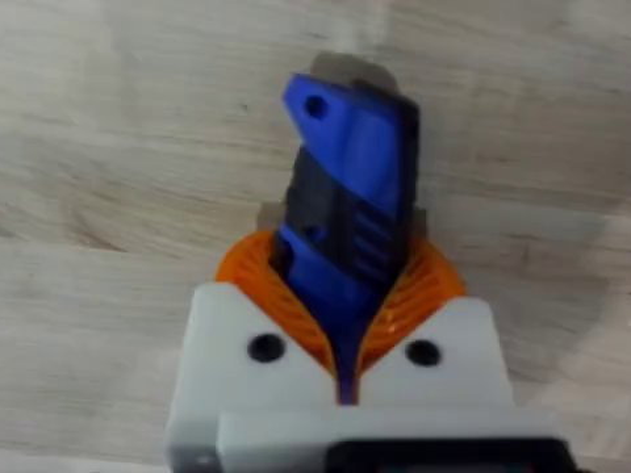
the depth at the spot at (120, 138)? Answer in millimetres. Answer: 195 mm from the camera.
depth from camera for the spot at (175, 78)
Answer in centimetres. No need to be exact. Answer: Roughly 18 cm.
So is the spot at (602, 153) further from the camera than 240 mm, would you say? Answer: No.
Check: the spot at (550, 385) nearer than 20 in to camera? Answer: Yes.
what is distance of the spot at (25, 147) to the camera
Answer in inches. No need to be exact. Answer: Looks like 8 in.
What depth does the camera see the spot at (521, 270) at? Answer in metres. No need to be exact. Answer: Approximately 0.21 m.
